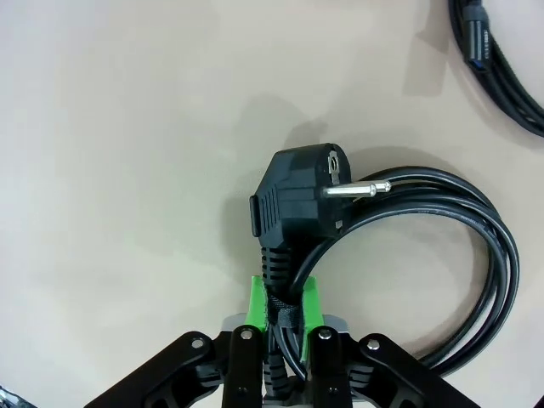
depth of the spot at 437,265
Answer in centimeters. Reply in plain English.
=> Approximately 16.2 cm.
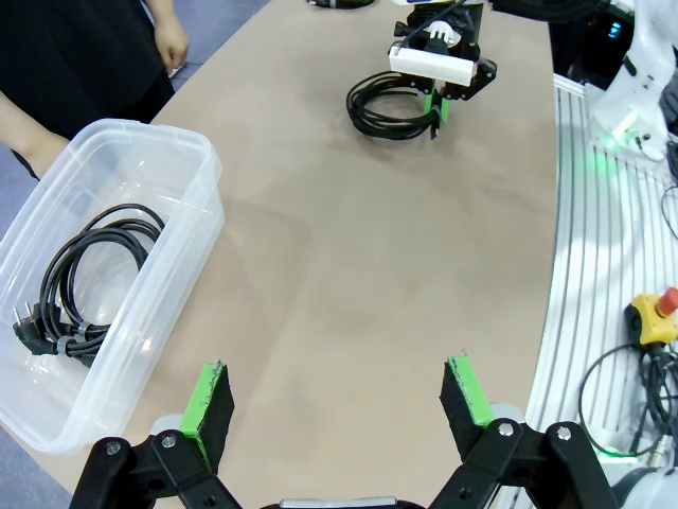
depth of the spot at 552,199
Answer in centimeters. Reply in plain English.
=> Approximately 44.9 cm.
